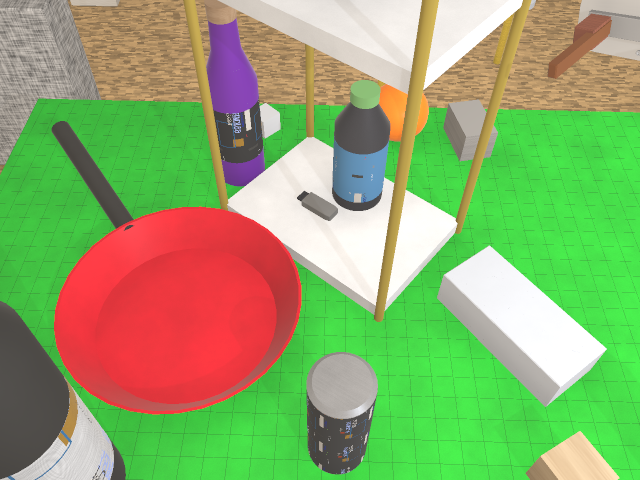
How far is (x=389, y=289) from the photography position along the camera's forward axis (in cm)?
62.9

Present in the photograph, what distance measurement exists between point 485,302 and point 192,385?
297 millimetres

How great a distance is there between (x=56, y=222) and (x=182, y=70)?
5.381 feet

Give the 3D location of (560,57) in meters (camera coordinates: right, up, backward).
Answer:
(0.191, 0.145, -0.474)

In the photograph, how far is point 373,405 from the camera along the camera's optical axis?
44.1 cm

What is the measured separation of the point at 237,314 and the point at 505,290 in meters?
0.275

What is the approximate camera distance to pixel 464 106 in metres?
0.781

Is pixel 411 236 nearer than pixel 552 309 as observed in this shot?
No

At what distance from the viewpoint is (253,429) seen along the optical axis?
55.2 cm

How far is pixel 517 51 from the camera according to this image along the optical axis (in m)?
2.310

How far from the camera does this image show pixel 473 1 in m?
0.448

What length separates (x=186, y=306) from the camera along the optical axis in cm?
63.0

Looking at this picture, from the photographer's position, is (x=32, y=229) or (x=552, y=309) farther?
(x=32, y=229)

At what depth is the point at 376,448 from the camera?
1.779 ft

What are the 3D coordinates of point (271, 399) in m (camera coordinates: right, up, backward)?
(-0.046, -0.153, -0.571)

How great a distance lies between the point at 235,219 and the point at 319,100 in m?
1.533

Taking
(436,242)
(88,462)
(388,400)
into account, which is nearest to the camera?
(88,462)
